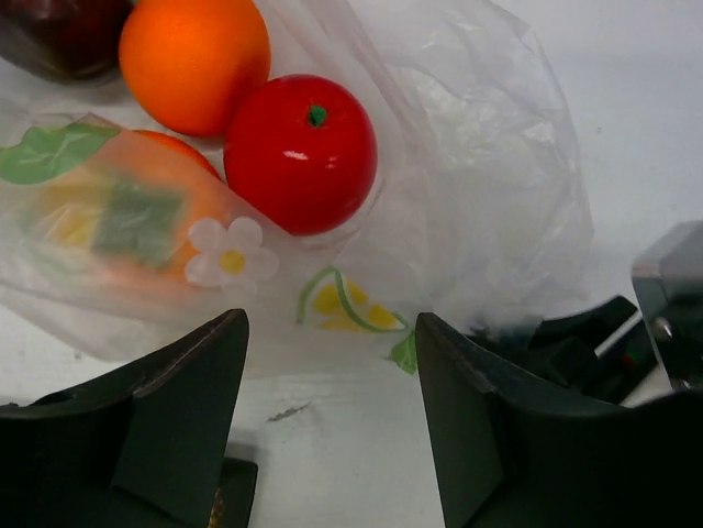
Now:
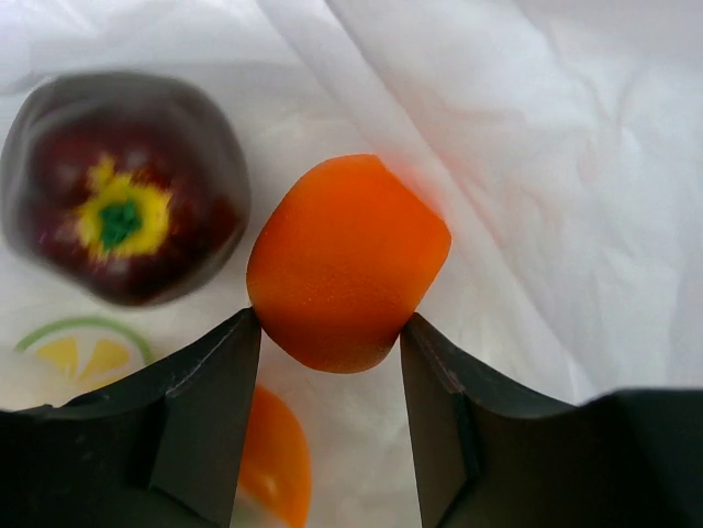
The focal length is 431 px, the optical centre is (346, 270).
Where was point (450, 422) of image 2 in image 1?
on the gripper
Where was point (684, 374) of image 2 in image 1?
[510, 161]
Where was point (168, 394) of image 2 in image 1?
on the gripper
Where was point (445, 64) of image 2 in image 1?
out of view
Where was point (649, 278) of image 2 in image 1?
[472, 89]
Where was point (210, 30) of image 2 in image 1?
out of view
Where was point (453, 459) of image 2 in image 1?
on the gripper
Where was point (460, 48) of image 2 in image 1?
out of view
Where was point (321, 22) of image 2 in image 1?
out of view
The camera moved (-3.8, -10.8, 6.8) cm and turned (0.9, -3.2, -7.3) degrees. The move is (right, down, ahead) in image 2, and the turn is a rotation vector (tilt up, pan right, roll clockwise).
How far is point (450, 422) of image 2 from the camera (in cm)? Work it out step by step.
Same point in image 1: it moves with the camera, so can't triangulate
Estimated depth ≈ 7.9 cm
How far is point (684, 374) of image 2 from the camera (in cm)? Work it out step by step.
Same point in image 1: (510, 161)
Lens distortion: small
With the camera's turn undone = (510, 161) rotated by (-0.9, 3.2, 7.3) degrees = (550, 189)
Parallax in y = 189 - 374 = -185 px
Pixels from centre = 189 - 270 = -81 px
Depth = (focal length × move down - pixels from centre × move ahead) / parallax = (431 × (-10.8) - (-81) × 6.8) / (-185) = (-4654.8 - (-550.8)) / (-185) = -4104 / (-185) = 22.2 cm
